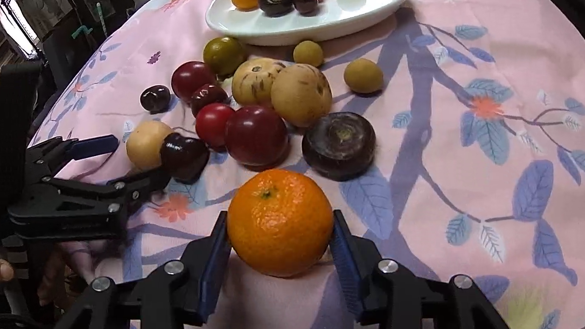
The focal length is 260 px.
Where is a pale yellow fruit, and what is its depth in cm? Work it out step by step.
Position in the image: (301, 91)
Edges: (283, 69), (317, 119)
Apparent span = sqrt((317 - 283)^2 + (119 - 69)^2) = 60 px
True span: about 3.9 cm
Distance from the camera = focal length * true span / apparent span = 260 * 3.9 / 60 = 16.9 cm
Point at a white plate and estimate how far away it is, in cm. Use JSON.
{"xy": [350, 5], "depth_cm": 25.9}
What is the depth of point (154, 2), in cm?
54.8
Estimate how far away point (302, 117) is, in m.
0.16
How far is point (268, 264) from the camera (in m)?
0.10
